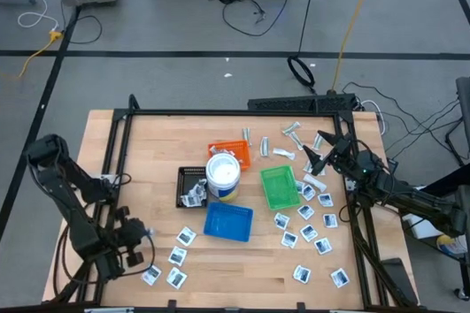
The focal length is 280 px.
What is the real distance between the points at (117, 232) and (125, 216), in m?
0.06
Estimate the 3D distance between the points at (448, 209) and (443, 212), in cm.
1.3
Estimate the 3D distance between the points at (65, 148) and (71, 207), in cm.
15.1
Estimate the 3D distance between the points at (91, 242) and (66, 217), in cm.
8.4
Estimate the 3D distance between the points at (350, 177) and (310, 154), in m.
0.14
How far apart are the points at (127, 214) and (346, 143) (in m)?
0.70
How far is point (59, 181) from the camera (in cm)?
65.5
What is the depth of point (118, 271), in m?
0.74
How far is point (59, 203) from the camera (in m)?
0.66
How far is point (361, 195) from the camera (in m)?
0.92
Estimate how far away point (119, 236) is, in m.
0.80
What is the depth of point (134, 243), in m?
0.85
